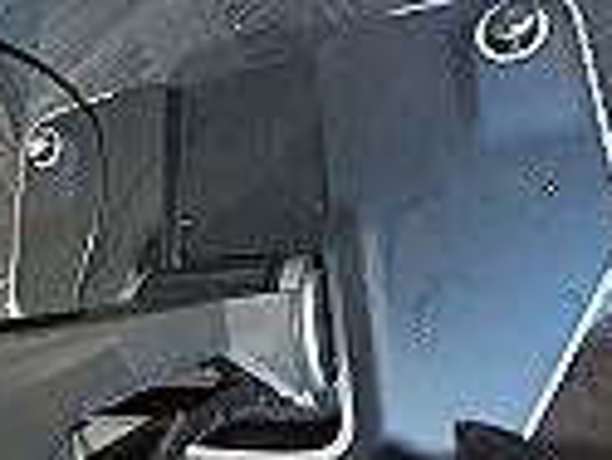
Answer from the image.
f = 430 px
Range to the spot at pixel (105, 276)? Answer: 478 mm
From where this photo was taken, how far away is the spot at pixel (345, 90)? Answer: 443 mm
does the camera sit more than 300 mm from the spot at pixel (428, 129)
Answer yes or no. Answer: yes
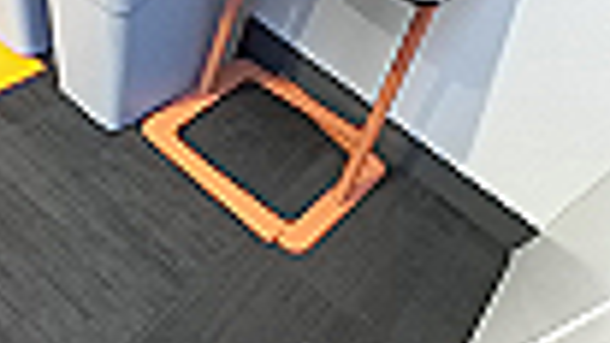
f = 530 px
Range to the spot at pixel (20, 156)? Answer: 1094 mm
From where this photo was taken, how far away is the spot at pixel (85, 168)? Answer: 1127 mm
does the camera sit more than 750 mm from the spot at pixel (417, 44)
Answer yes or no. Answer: yes
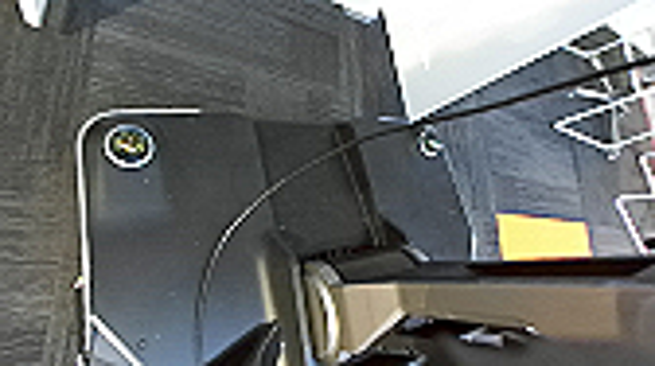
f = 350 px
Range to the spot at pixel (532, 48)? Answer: 712 mm
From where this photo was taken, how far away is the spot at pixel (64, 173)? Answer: 616 mm
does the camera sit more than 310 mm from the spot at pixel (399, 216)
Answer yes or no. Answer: yes
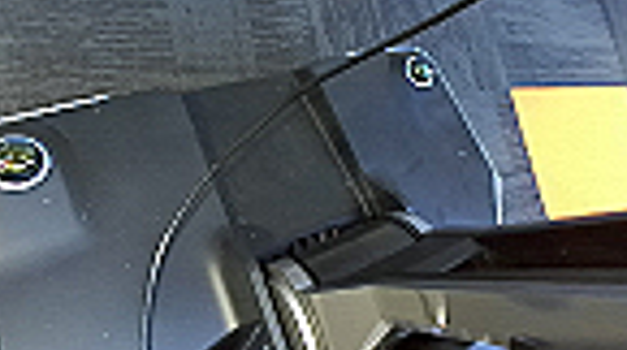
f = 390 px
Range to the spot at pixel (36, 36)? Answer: 632 mm
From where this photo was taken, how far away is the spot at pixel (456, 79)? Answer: 1055 mm
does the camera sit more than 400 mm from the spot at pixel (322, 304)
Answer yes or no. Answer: no
